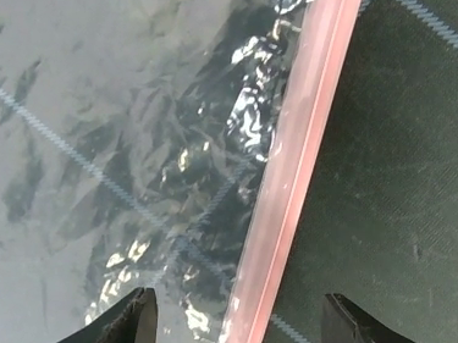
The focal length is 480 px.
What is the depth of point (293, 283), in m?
0.173
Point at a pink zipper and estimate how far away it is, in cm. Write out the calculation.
Position in the image: (279, 216)
Endpoints: (248, 234), (290, 246)
Size in the image = √((290 - 248)² + (246 - 234)²) = 44 px
True size ≈ 1.6 cm
Distance from the camera = focal length × true size / size in the image = 480 × 1.6 / 44 = 17.5 cm
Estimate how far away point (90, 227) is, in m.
0.184
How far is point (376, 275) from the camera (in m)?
0.167
